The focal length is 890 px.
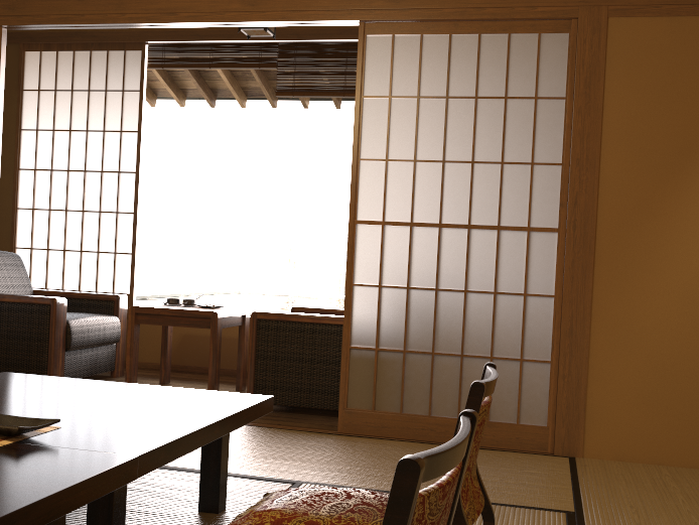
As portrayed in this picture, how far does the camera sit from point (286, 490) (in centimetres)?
255

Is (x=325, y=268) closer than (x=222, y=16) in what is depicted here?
No

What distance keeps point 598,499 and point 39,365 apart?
314 cm

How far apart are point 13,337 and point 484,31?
9.91 ft

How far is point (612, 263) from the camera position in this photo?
155 inches

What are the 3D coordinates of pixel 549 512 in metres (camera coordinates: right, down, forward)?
(0.67, 0.84, 3.01)

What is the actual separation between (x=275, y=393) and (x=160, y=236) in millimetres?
8534

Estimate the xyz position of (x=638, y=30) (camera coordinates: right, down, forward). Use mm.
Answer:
(1253, -1006, 3926)

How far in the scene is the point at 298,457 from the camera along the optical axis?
3625 millimetres

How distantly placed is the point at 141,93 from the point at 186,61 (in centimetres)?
39

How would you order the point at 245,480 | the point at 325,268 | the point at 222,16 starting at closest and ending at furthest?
the point at 245,480, the point at 222,16, the point at 325,268

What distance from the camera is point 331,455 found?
3702 millimetres

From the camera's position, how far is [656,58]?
3.91m

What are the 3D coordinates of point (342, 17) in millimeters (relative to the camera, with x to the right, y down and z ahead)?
(-32, -1146, 4205)

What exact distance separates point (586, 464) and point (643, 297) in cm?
76

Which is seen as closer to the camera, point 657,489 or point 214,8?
point 657,489

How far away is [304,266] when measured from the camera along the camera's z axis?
484 inches

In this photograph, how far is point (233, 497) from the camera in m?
2.97

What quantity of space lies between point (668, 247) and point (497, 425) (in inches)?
42.6

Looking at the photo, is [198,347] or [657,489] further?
[198,347]

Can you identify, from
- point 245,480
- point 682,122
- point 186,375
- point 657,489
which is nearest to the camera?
point 245,480

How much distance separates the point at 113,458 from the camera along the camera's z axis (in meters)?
1.90

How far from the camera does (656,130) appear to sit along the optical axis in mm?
3905
